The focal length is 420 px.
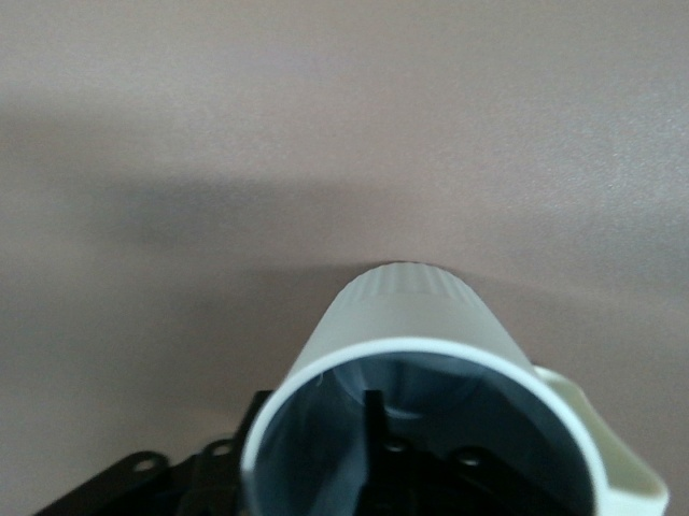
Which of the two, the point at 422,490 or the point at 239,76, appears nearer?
the point at 422,490

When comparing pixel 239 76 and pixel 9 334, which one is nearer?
pixel 239 76

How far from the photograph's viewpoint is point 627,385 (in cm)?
18.0

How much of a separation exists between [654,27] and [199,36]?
0.603 ft

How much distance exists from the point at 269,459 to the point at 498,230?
127 mm

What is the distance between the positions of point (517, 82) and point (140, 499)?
18.9 centimetres

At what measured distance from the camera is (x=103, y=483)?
0.331ft

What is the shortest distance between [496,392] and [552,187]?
8.7 centimetres

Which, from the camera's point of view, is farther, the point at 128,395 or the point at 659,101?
the point at 128,395

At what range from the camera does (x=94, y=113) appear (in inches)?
7.68

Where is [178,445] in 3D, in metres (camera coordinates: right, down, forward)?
(-0.089, 0.098, 0.218)

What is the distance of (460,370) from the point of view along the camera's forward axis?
17.3 centimetres

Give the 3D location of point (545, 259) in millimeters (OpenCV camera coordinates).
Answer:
(84, 0, 177)

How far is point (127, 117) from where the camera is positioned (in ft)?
0.632

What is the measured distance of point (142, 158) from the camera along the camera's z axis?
19.5 cm

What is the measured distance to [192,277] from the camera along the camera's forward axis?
20.1 centimetres

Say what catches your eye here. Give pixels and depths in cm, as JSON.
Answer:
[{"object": "pale cup", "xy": [409, 312], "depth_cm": 11.0}]

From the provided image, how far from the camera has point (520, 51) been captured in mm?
166
